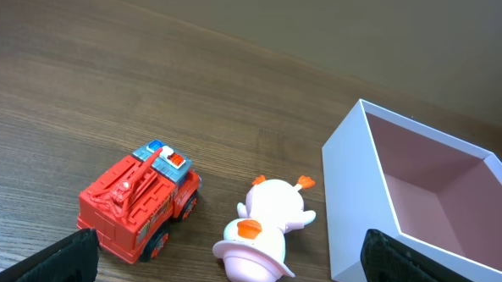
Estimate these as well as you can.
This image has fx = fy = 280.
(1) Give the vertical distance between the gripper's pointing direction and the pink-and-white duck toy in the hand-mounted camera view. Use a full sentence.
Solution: In the wrist view, the vertical jog that puts the tool tip in line with the pink-and-white duck toy is 0.084 m down.
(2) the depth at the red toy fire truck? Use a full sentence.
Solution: The estimated depth of the red toy fire truck from the camera is 0.182 m.
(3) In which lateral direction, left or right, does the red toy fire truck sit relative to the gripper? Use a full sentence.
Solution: For alignment with the red toy fire truck, the direction of travel is left.
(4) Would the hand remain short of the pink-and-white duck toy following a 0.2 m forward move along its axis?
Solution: no
